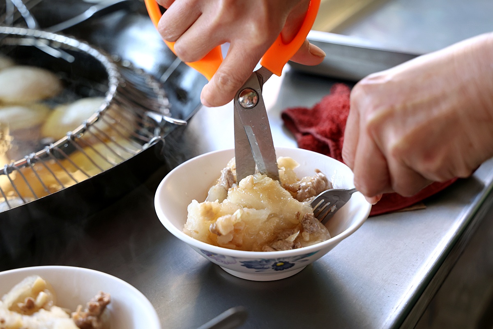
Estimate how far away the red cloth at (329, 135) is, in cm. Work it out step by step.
Edges: (290, 107), (405, 207)
Physical span ~ 12.2 cm
Apparent span = sqrt((405 - 290)**2 + (207 - 107)**2) = 152 px
Focal length ~ 800 px
Distance = focal length * physical span / apparent span = 800 * 12.2 / 152 = 64.2 cm
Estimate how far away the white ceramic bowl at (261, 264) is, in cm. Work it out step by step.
Edges: (155, 211), (371, 206)
Physical span ~ 13.8 cm
Apparent span = sqrt((371 - 155)**2 + (211 - 206)**2) = 216 px
Distance = focal length * physical span / apparent span = 800 * 13.8 / 216 = 51.1 cm
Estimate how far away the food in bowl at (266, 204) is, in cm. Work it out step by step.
Edges: (183, 229), (327, 229)
Physical span ~ 8.9 cm
Apparent span = 327 - 183 = 144 px
Distance = focal length * physical span / apparent span = 800 * 8.9 / 144 = 49.4 cm
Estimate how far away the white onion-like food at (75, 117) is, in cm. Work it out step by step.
Edges: (43, 137), (102, 97)
Physical span ~ 5.5 cm
Apparent span = sqrt((102 - 43)**2 + (137 - 97)**2) = 71 px
Distance = focal length * physical span / apparent span = 800 * 5.5 / 71 = 62.0 cm
